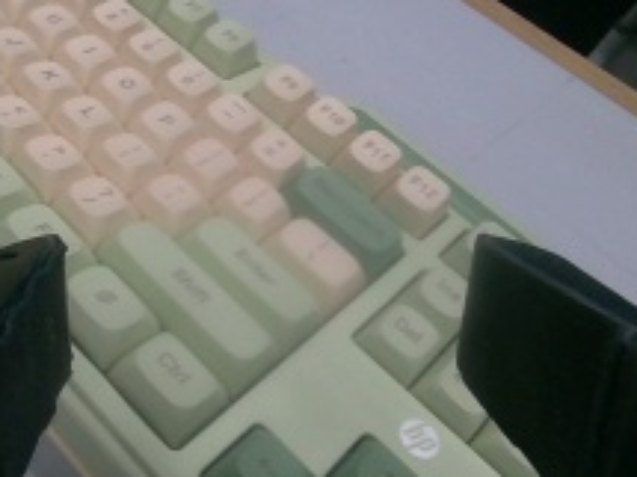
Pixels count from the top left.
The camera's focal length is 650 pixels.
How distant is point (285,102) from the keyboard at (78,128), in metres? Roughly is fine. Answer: 0.07
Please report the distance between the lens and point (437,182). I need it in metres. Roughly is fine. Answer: 0.21
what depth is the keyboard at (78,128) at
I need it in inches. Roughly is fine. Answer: 7
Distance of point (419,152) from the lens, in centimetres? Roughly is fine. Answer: 23
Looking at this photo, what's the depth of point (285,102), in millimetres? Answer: 213
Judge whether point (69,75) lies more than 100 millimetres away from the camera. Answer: yes
